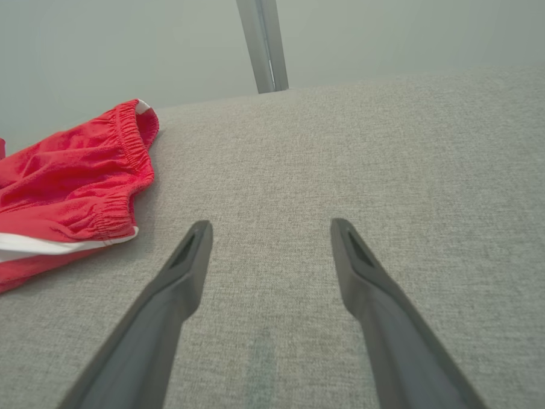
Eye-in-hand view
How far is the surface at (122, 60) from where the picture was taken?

Around 673 millimeters.

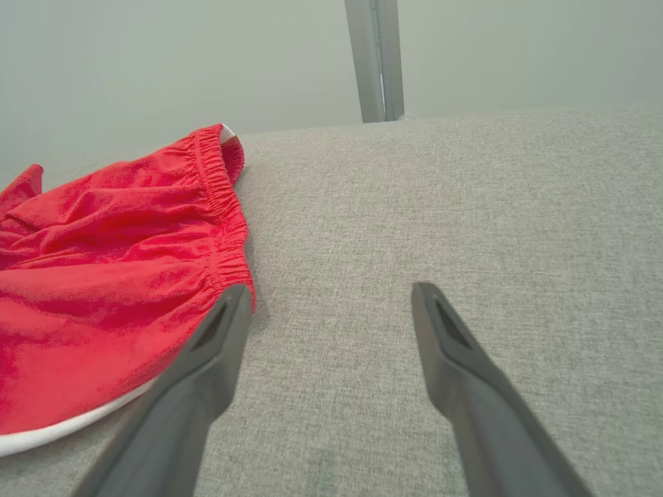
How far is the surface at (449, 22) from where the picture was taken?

Around 588 millimeters.

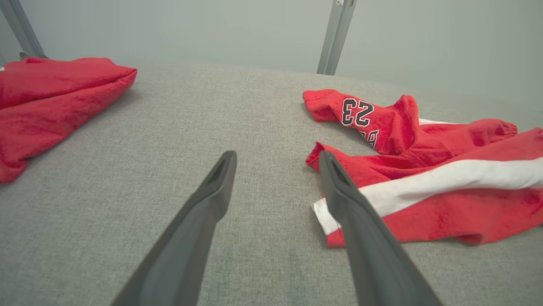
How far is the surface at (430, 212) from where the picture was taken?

Around 164 millimeters.

